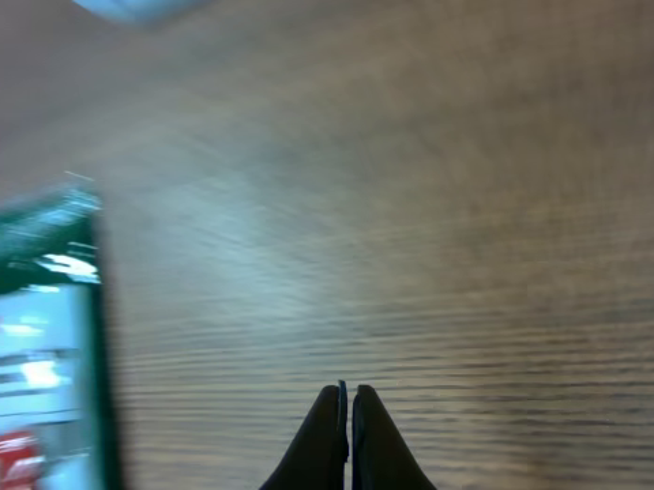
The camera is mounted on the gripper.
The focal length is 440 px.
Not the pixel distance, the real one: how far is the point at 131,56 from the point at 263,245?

Approx. 98 millimetres

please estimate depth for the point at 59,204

Approx. 192 millimetres

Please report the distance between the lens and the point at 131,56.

Approx. 179 millimetres

